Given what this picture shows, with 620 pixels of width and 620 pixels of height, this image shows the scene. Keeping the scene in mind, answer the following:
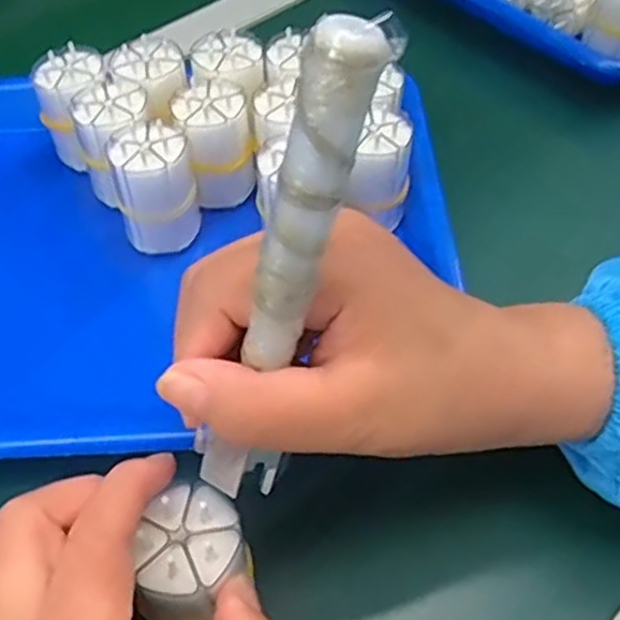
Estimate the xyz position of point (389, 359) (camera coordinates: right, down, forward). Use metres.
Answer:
(0.023, 0.014, 0.214)

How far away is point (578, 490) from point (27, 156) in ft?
1.188

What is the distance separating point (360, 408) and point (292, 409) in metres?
0.020

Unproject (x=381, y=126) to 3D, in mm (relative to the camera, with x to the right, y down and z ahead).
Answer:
(34, -88, 352)

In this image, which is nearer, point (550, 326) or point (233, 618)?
point (233, 618)

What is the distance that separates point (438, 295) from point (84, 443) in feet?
0.502

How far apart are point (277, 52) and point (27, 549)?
27.9 centimetres

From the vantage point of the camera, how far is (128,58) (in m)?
0.388

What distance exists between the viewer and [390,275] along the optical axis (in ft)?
0.711

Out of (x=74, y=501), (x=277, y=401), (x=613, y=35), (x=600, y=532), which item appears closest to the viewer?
(x=277, y=401)

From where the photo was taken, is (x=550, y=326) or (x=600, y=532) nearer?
(x=550, y=326)

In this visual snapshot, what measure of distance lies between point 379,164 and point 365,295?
0.151 m

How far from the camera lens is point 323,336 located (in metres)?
0.220

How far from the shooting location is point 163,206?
348 millimetres

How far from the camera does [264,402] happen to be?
0.209 metres

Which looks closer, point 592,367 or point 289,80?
point 592,367

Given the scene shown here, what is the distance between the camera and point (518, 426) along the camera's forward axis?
24.4cm

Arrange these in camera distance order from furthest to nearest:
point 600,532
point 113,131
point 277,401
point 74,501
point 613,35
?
point 613,35, point 113,131, point 600,532, point 74,501, point 277,401

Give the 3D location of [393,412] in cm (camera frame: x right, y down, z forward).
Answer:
(2.4, 3.0, 21.7)

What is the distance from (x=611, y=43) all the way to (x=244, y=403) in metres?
0.360

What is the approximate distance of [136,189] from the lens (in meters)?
0.341

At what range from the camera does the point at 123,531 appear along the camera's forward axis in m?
0.220

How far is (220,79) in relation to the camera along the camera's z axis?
14.71 inches
